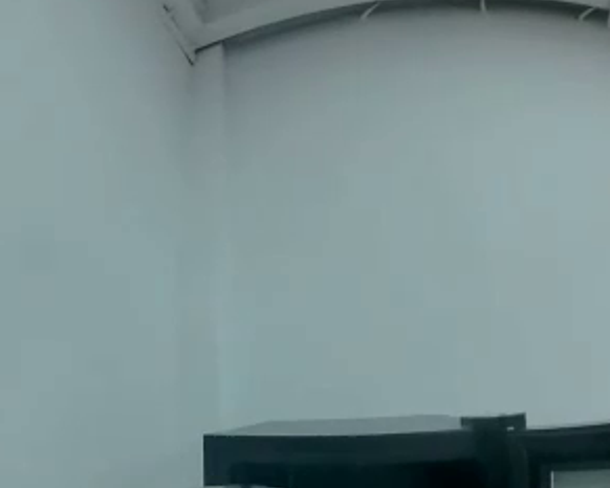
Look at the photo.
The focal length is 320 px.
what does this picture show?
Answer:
it shows pale, plain walls meeting in a corner, with the top of a dark boxy object at the bottom and a light curved edge along the top.
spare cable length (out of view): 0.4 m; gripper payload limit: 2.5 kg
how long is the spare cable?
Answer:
0.4 m
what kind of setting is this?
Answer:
it looks like the corner of a plain indoor room with pale walls.
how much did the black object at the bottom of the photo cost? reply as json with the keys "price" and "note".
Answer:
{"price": null, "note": "can't tell the price from a photo"}
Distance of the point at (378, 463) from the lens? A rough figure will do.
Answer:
295mm
